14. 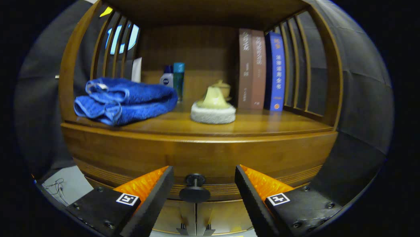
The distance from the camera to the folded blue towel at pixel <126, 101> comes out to 16.4 centimetres.
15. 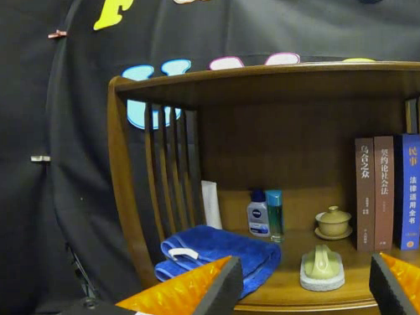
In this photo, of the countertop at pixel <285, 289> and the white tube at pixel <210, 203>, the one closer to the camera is the countertop.
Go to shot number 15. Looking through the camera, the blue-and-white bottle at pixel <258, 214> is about 63.5 centimetres away.
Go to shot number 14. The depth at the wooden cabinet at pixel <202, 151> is 14.3 centimetres.
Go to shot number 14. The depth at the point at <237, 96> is 34.7 centimetres.
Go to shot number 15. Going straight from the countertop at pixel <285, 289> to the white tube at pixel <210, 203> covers 29.8 centimetres.
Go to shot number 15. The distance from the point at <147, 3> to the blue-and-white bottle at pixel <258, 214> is 120.4 centimetres.
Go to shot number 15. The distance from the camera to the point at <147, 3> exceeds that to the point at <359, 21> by 24.0 centimetres.
